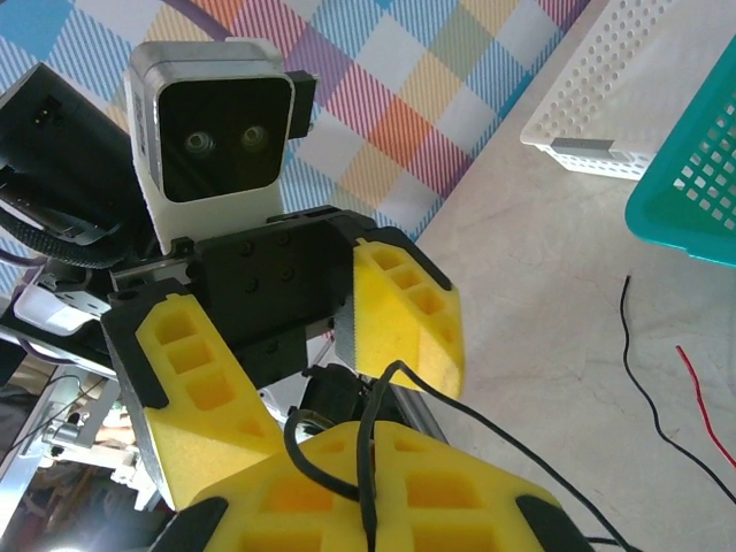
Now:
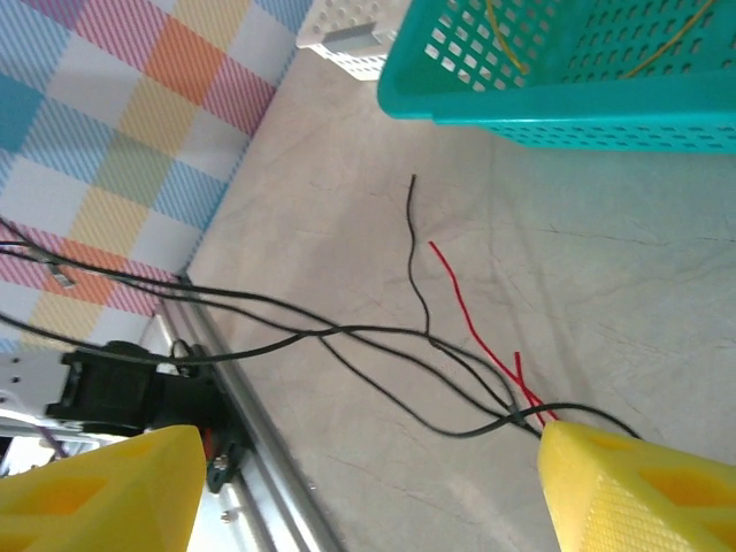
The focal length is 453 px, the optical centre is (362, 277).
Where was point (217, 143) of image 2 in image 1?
[412, 199]
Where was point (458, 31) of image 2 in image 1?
[707, 169]
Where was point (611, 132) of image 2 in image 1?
out of view
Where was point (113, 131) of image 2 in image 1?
[334, 184]
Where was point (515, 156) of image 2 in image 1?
out of view
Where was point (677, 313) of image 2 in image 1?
out of view
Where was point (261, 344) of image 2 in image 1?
hidden
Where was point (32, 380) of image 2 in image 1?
[282, 384]
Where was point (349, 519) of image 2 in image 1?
out of view
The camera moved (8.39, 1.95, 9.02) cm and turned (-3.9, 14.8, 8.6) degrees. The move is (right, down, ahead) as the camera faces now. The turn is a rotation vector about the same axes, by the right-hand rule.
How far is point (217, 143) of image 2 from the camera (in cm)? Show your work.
Match in image 1: (412, 199)
Lens distortion: small
With the camera's turn undone = (412, 199) rotated by (3.9, -14.8, -8.6) degrees = (280, 168)
Parallax in x = 280 - 217 = 63 px
Pixels from centre = 280 - 362 = -82 px
Depth = (focal length * move right - pixels from centre * move ahead) / parallax = (453 * 8.39 - (-82) * 9.02) / 63 = (3800.67 - (-739.64)) / 63 = 4540.31 / 63 = 72.1 cm
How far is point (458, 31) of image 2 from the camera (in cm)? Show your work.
Match in image 1: (707, 169)
Lens distortion: small
With the camera's turn undone = (707, 169) rotated by (3.9, -14.8, -8.6) degrees = (536, 116)
Parallax in y = 116 - 31 = 85 px
Pixels from centre = 116 - 277 = -161 px
Depth = (focal length * move down - pixels from centre * move ahead) / parallax = (453 * 1.95 - (-161) * 9.02) / 85 = (883.35 - (-1452.22)) / 85 = 2335.57 / 85 = 27.5 cm
